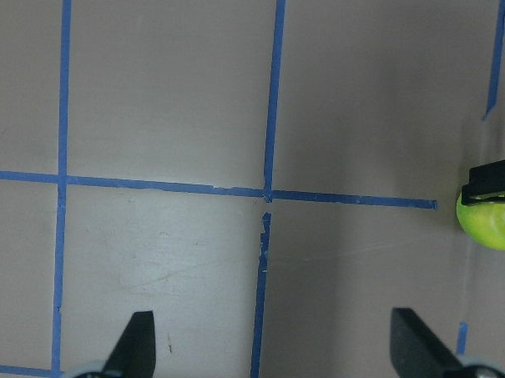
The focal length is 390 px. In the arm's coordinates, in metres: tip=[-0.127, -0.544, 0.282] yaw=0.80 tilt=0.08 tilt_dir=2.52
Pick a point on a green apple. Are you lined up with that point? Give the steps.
Green apple: at (482, 219)
Spot straight below the gripper: (256, 220)
Error right in the picture: about 0.226 m
Error up in the picture: about 0.004 m
Picture right, in the arm's axes = (cos(yaw), sin(yaw)) = (cos(0.80), sin(0.80)) = (0.697, 0.717)
Picture up, in the arm's axes = (-sin(yaw), cos(yaw)) = (-0.717, 0.697)
Move = error right * picture right + error up * picture up = 0.226 * (0.697, 0.717) + 0.004 * (-0.717, 0.697) = (0.155, 0.165) m
New position = tip + move = (-0.127, -0.544) + (0.155, 0.165) = (0.028, -0.379) m
Length of the move = sqrt(0.155^2 + 0.165^2) = 0.226 m
Lined up (within 0.02 m)? 0.226 >= 0.02, so no
